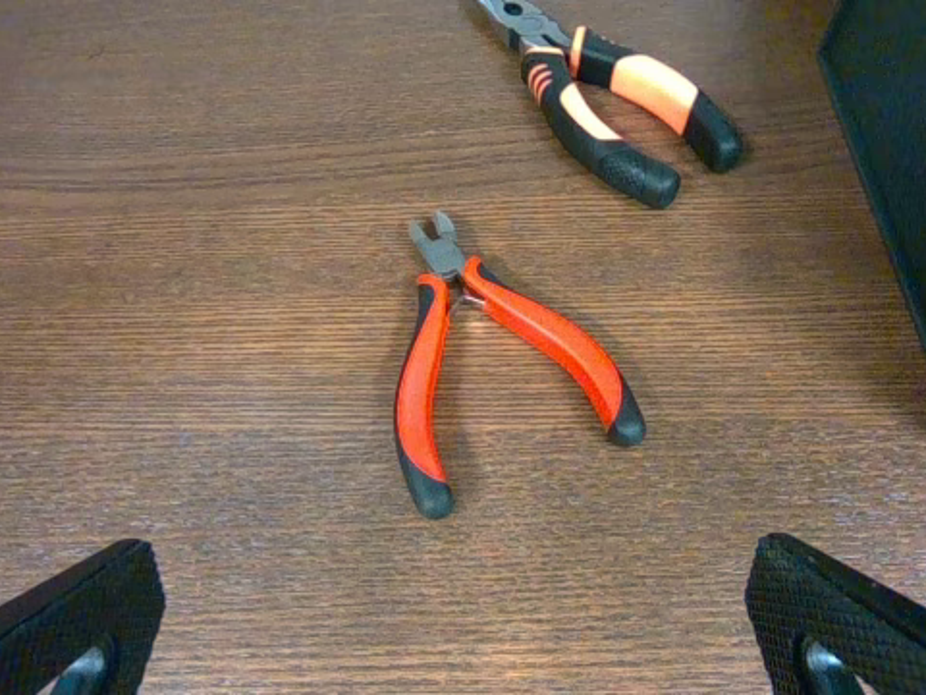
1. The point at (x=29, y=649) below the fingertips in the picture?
yes
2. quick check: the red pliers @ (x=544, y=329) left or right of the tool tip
right
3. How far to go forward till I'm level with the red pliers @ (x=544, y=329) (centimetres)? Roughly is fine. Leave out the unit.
11
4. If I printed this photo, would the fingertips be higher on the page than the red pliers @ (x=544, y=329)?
no
